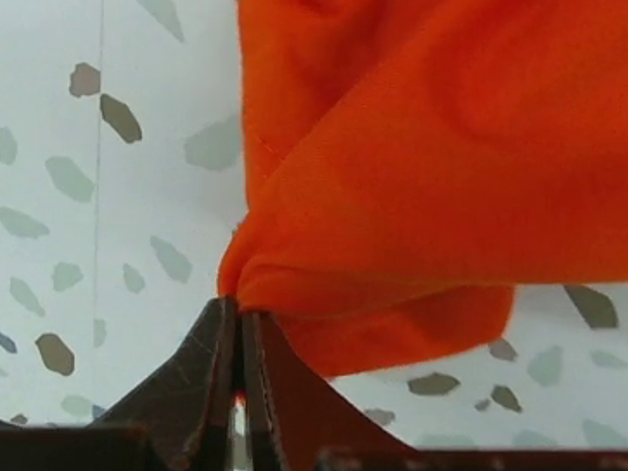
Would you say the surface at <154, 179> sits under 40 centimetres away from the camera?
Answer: yes
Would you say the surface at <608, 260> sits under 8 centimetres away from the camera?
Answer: no
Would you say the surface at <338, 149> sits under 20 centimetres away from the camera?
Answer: yes
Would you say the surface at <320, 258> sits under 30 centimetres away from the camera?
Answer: yes
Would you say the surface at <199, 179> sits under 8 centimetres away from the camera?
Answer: no
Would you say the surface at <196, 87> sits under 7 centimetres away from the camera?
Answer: no
